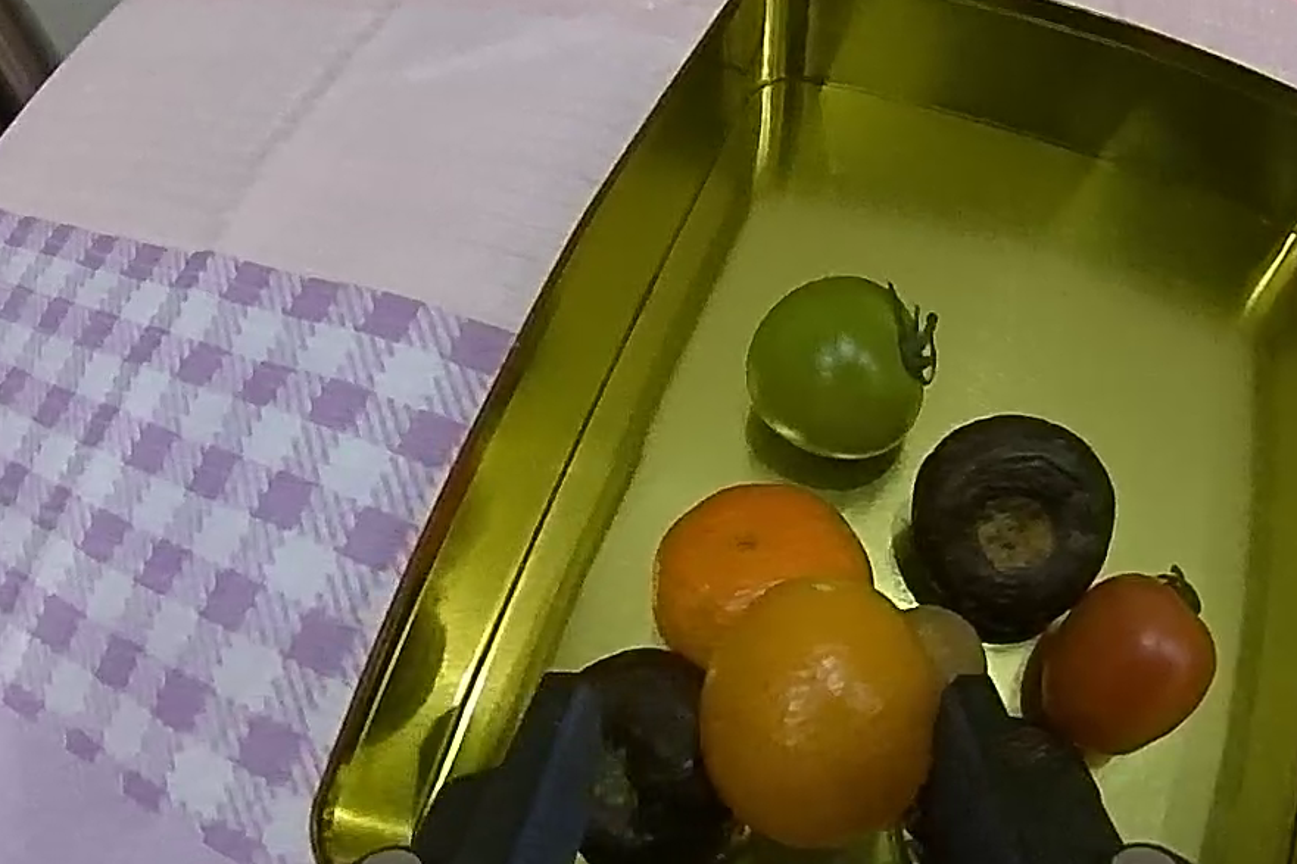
Suppose the red tomato near x=1122, y=664 gets towed away from the green tomato near x=844, y=359. Which side of the red tomato near x=1122, y=664 is at the back, left or right? -> left
Were this image turned on its side clockwise, would the red tomato near x=1122, y=664 be shown above or below the green tomato near x=844, y=359? -> below
When a scanner sweeps this picture from top to bottom, does it reach the red tomato near x=1122, y=664 earlier than the green tomato near x=844, y=359? -> no
In standard image coordinates, is the x value of the gold tin tray near x=1162, y=252 less than half the image width? -> no
